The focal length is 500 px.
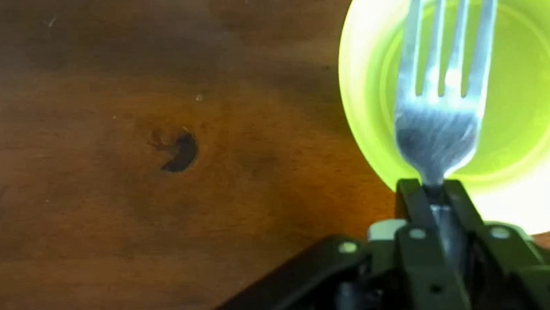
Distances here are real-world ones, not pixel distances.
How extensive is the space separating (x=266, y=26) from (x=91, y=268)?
5.23 inches

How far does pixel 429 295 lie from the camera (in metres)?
0.09

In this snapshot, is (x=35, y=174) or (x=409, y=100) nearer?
(x=409, y=100)

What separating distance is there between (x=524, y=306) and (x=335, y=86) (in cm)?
14.6

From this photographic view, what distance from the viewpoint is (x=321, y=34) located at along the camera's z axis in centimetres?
22.3

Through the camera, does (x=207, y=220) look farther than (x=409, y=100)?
Yes

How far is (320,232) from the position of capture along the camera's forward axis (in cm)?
22.2

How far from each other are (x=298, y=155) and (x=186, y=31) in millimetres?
74

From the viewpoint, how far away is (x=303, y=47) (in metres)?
0.22

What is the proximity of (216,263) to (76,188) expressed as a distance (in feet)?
0.23

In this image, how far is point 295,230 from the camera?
22.3 centimetres

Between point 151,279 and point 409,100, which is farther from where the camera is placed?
point 151,279

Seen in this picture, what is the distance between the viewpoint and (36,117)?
0.773 ft

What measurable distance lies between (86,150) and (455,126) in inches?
6.30

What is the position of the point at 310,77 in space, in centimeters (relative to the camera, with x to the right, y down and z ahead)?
(1.6, -3.5, 22.4)

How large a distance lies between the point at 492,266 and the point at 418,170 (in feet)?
0.20

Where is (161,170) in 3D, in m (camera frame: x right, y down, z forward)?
(-0.050, 0.007, 0.230)

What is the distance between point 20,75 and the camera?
0.24 meters

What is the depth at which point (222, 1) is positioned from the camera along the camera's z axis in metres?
0.23

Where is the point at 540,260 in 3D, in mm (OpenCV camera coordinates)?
(61, 24, 108)

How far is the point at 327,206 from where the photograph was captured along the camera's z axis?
0.22 metres
